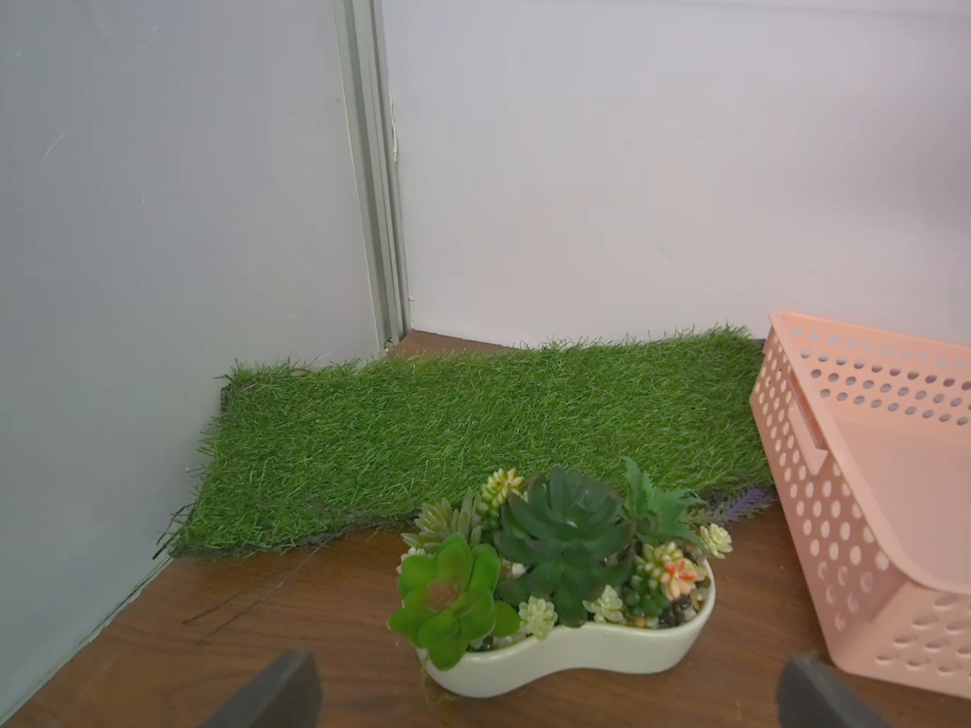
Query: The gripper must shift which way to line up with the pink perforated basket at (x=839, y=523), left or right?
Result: right
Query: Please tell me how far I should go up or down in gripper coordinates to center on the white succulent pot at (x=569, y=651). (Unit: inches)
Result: down: 5.2
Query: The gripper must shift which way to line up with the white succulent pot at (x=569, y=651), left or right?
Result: right
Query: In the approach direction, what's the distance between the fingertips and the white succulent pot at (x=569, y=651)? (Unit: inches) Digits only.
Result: 3.7
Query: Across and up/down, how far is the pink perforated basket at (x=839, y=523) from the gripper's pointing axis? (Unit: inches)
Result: right: 6.4, then down: 3.6
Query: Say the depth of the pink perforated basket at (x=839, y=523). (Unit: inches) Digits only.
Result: 10.2
